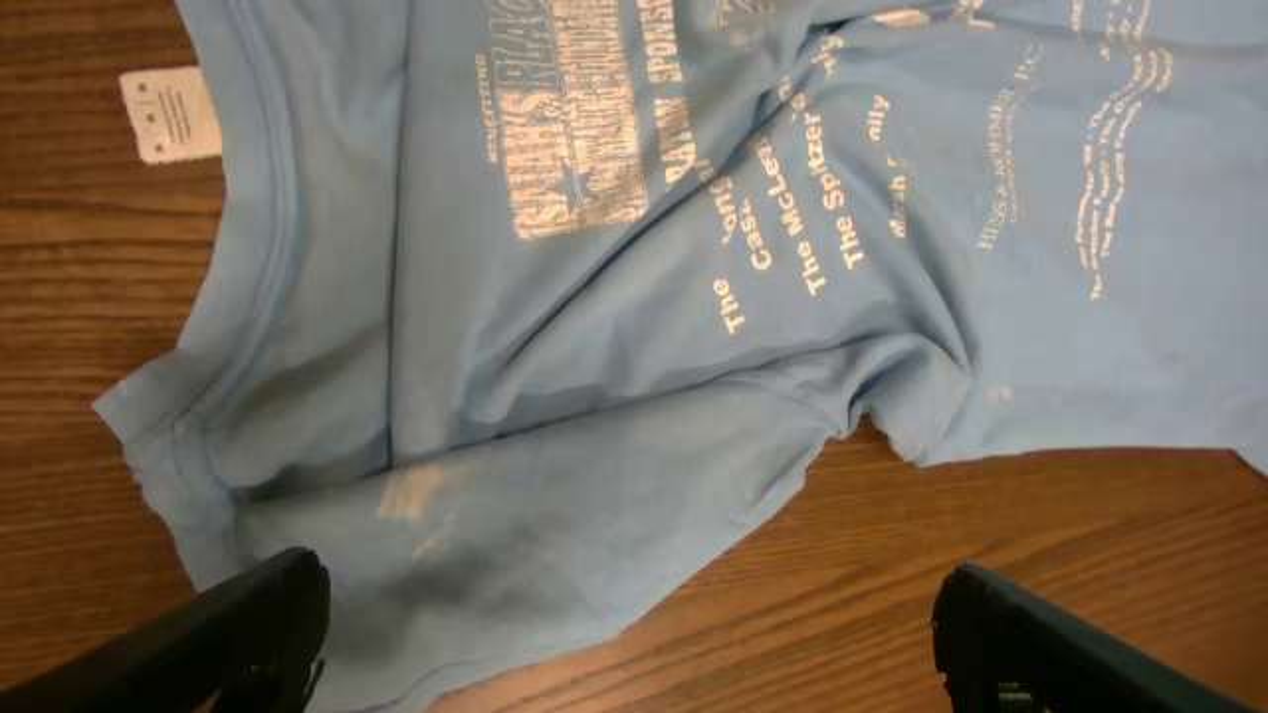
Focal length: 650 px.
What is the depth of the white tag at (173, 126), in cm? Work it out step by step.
Real size ≈ 2.6 cm
Opposite edges: (161, 69), (181, 158)
Apparent size = √((181 − 161)² + (158 − 69)²) = 91 px
Depth = focal length × real size ÷ apparent size = 650 × 2.6 ÷ 91 = 18.6 cm
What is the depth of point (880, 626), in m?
0.30
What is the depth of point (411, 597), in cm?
21.5
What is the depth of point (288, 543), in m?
0.20
